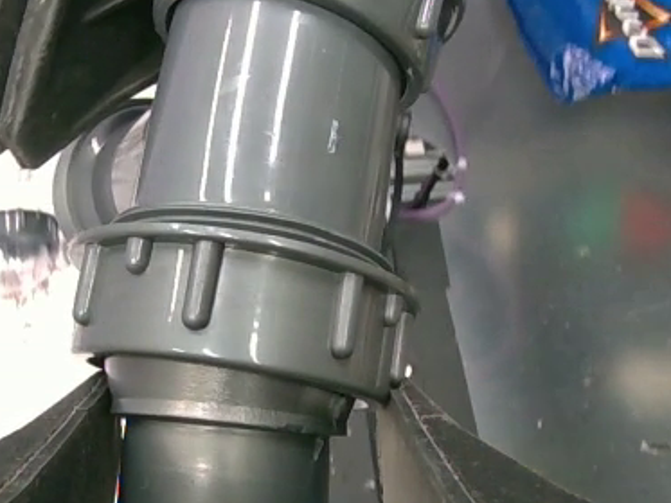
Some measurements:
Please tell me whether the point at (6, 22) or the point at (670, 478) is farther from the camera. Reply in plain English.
Between the point at (670, 478) and the point at (6, 22), the one that lies farther from the camera is the point at (670, 478).
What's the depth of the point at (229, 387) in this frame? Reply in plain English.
The distance from the camera to the point at (229, 387) is 114 millimetres.
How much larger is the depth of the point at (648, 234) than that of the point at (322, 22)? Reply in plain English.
Taking the point at (322, 22) as the reference, the point at (648, 234) is farther away by 502 millimetres.
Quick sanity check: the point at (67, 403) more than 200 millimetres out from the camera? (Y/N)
N
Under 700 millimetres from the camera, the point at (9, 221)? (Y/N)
Y
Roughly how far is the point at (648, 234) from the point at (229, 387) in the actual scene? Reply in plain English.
A straight line from the point at (648, 234) to the point at (229, 387) would be 599 millimetres long.
